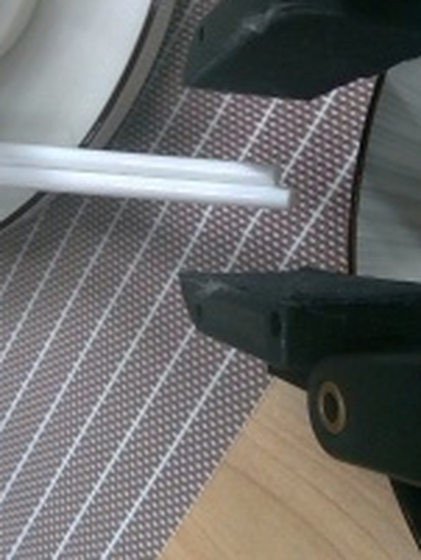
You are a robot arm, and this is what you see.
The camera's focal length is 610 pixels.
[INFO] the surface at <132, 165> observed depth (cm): 10.9
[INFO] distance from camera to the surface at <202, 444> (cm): 15.8
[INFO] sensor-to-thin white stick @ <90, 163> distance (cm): 11.0
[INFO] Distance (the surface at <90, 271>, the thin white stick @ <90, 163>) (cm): 7.0
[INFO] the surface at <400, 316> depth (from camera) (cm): 7.7
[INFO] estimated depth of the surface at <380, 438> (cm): 6.4
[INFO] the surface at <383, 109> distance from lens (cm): 9.8
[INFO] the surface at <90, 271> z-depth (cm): 17.7
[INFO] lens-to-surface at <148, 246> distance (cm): 16.7
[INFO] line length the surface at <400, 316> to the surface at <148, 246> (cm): 10.0
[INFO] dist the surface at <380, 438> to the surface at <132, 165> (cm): 6.7
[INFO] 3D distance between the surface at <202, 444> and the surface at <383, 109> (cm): 9.7
